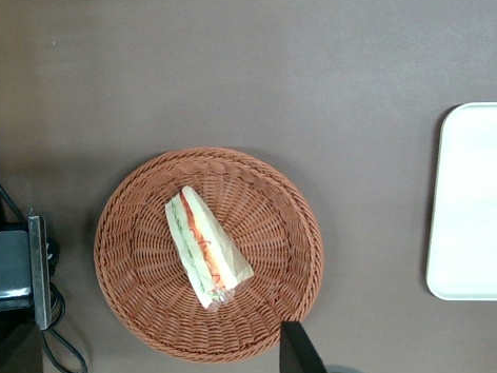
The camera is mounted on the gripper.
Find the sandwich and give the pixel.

(206, 247)

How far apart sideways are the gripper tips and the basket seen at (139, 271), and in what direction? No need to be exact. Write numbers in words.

nine centimetres left

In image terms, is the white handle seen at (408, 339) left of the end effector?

not visible

